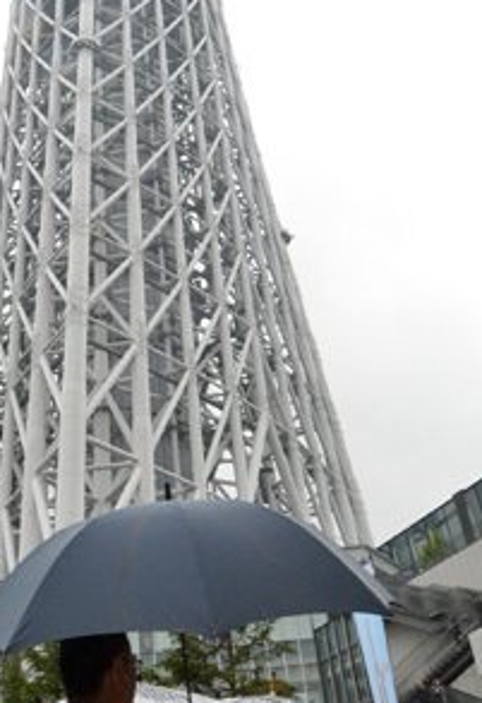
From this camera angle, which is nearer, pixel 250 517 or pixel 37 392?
pixel 250 517

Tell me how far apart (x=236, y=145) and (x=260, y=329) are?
367 inches

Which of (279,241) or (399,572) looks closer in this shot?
(399,572)

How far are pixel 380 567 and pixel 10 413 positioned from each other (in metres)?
14.3

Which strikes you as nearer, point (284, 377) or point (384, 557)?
point (384, 557)

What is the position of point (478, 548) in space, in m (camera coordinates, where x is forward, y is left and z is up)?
(28.61, -6.28, -5.19)

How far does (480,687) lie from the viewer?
28.7m

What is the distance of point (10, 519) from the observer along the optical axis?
3520 centimetres

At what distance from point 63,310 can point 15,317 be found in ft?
10.7

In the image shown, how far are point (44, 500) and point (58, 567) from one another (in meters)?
31.3

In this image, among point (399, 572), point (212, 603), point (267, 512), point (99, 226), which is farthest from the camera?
point (99, 226)

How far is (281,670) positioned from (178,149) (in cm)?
2418

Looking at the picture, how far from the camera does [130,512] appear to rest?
3772 millimetres

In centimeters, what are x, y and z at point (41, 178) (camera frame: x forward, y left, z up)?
(4049, 823, 715)

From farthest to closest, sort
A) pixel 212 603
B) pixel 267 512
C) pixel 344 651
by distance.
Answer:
pixel 344 651
pixel 267 512
pixel 212 603

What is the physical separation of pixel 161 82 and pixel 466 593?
25.0m

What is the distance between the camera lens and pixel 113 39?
147ft

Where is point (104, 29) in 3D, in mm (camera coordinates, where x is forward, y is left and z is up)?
(43444, 6081, 14394)

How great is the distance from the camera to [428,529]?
33.0m

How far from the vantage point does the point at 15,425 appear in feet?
121

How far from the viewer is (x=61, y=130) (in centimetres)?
4195

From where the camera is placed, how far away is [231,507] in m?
3.87

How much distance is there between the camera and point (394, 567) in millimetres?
33087
